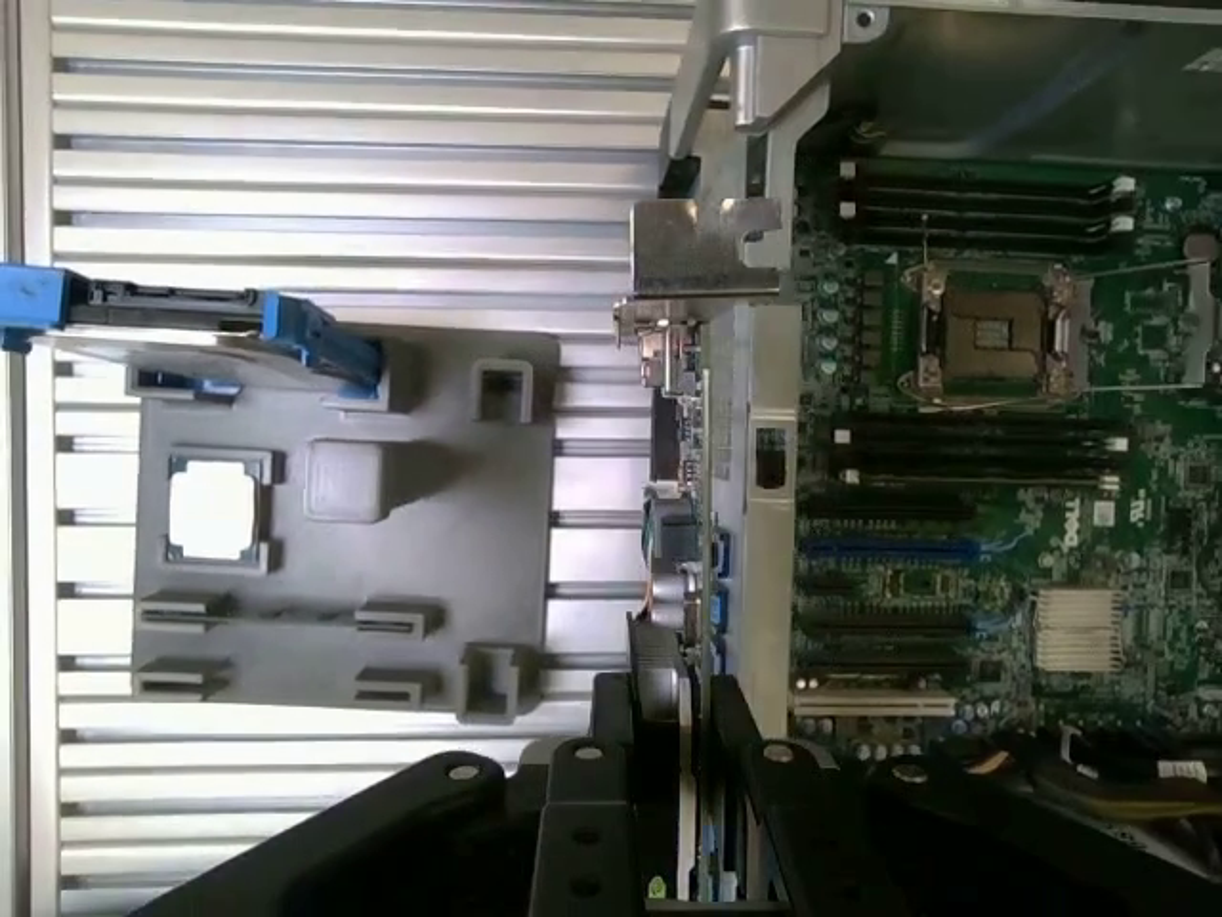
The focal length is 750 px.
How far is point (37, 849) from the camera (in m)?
0.41
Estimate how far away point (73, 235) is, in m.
0.40
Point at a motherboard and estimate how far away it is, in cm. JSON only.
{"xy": [993, 461], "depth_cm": 39.7}
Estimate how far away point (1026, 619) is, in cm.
40.4
